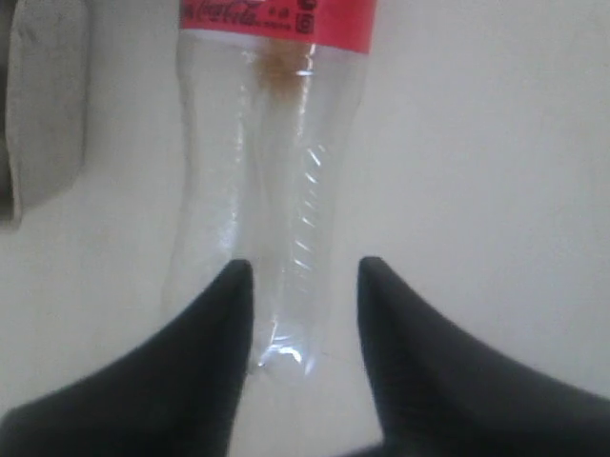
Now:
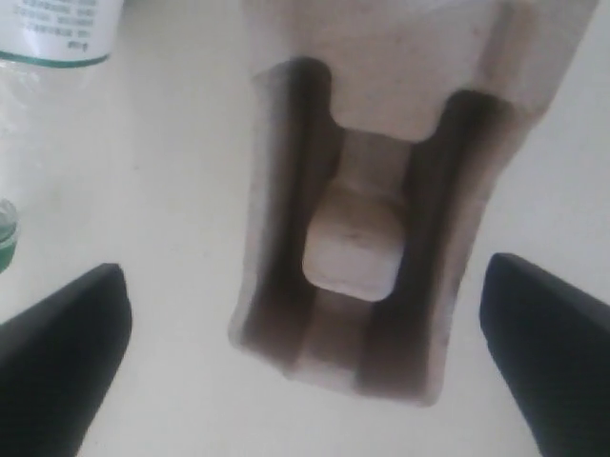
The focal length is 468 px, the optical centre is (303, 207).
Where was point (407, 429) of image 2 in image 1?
[97, 329]
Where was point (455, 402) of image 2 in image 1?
[132, 293]
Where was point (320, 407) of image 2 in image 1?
[20, 317]
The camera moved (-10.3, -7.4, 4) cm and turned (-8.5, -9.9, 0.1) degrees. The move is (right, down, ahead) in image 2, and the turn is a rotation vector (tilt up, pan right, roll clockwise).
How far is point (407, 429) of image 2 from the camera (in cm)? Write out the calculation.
Same point in image 1: (97, 329)
Lens distortion: small
With the camera's turn undone = (97, 329) rotated by (8.5, 9.9, -0.1) degrees = (192, 252)
Shift in x = 192 − 407 = -215 px
Pixels from centre = 192 − 303 = -111 px
Depth = (focal length × move right − pixels from centre × move ahead) / shift = (468 × (-10.3) − (-111) × 4) / (-215) = (-4820.4 − (-444)) / (-215) = -4376.4 / (-215) = 20.4 cm
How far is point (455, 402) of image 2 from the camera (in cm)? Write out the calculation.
Same point in image 1: (132, 293)
Lens distortion: small
With the camera's turn undone = (132, 293) rotated by (8.5, 9.9, -0.1) degrees = (221, 220)
Shift in x = 221 − 455 = -234 px
Pixels from centre = 221 − 303 = -82 px
Depth = (focal length × move right − pixels from centre × move ahead) / shift = (468 × (-10.3) − (-82) × 4) / (-234) = (-4820.4 − (-328)) / (-234) = -4492.4 / (-234) = 19.2 cm
